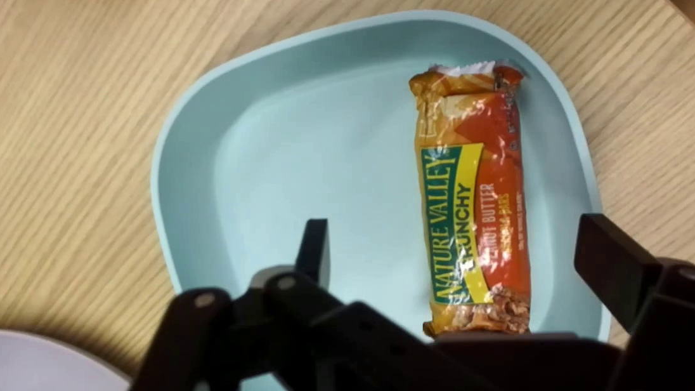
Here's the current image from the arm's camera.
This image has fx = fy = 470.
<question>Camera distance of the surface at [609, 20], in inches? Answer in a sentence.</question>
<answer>From the viewpoint of this photo, the surface at [609, 20] is 7.3 in away.</answer>
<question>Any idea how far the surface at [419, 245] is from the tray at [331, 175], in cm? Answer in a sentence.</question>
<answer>The direct distance between the surface at [419, 245] and the tray at [331, 175] works out to 5.4 cm.</answer>
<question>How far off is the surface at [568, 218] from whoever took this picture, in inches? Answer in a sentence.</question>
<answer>Along the camera's viewing axis, the surface at [568, 218] is 7.7 in out.</answer>
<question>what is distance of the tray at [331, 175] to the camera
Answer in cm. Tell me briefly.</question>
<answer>The depth of the tray at [331, 175] is 22.4 cm.</answer>
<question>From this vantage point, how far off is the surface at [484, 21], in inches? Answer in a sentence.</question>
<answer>The range from the camera to the surface at [484, 21] is 6.9 in.</answer>
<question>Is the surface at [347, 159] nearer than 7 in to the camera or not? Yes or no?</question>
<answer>no</answer>
